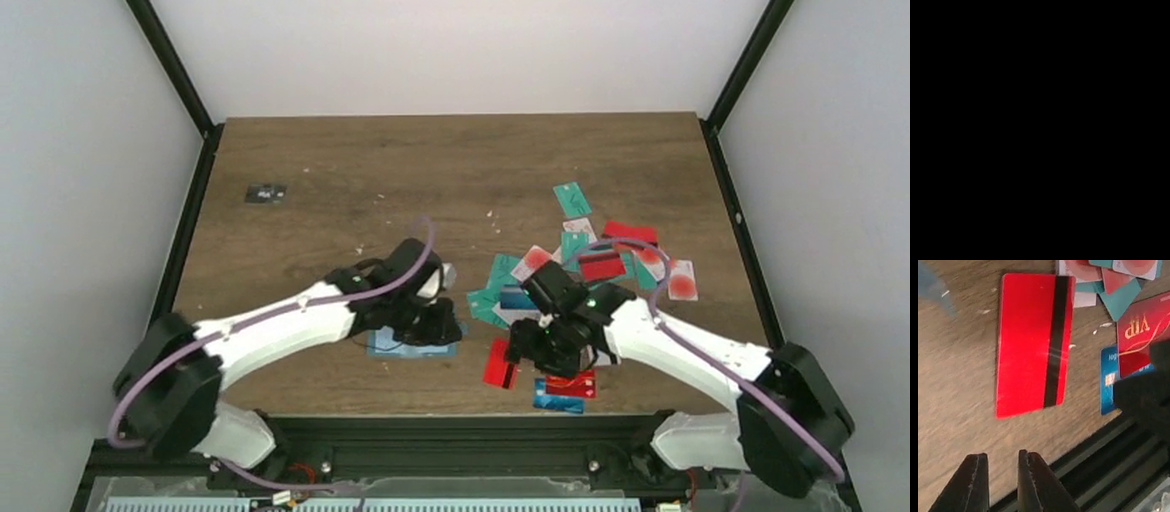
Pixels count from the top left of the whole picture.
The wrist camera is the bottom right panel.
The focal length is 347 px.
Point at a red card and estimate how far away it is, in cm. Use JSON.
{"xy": [1033, 345], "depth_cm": 20.9}
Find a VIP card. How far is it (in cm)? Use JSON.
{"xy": [1148, 331], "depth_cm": 27.3}
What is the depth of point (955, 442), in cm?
19.4
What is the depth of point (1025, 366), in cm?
21.0
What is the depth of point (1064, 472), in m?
0.26
